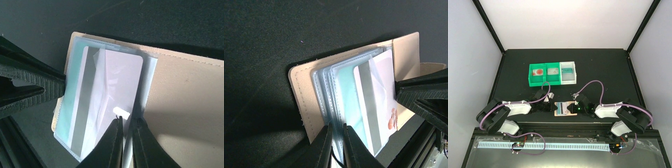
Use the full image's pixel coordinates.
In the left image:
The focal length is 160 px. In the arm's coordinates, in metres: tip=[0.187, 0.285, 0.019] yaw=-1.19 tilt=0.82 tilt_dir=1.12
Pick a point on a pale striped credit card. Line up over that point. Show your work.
Pale striped credit card: at (116, 79)
Going straight down, the gripper lands at: (129, 126)
Error right in the image: about -0.009 m
Error up in the image: about 0.029 m
Image right, in the arm's axes = (cos(yaw), sin(yaw)) = (cos(-1.19), sin(-1.19)) = (0.372, -0.928)
Image up, in the arm's axes = (-sin(yaw), cos(yaw)) = (0.928, 0.372)
Move = error right * image right + error up * image up = -0.009 * (0.372, -0.928) + 0.029 * (0.928, 0.372) = (0.024, 0.019) m
Goal = tip + move = (0.187, 0.285) + (0.024, 0.019) = (0.211, 0.304) m
Distance to move = sqrt(0.024^2 + 0.019^2) = 0.031 m
Already lined up (within 0.02 m)? 0.031 >= 0.02, so no
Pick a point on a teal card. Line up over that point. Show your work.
Teal card: at (74, 83)
Going straight down, the gripper lands at: (129, 126)
Error right in the image: about -0.054 m
Error up in the image: about 0.027 m
Image right, in the arm's axes = (cos(yaw), sin(yaw)) = (cos(-1.19), sin(-1.19)) = (0.372, -0.928)
Image up, in the arm's axes = (-sin(yaw), cos(yaw)) = (0.928, 0.372)
Move = error right * image right + error up * image up = -0.054 * (0.372, -0.928) + 0.027 * (0.928, 0.372) = (0.005, 0.060) m
Goal = tip + move = (0.187, 0.285) + (0.005, 0.060) = (0.192, 0.345) m
Distance to move = sqrt(0.005^2 + 0.060^2) = 0.060 m
Already lined up (within 0.02 m)? 0.060 >= 0.02, so no
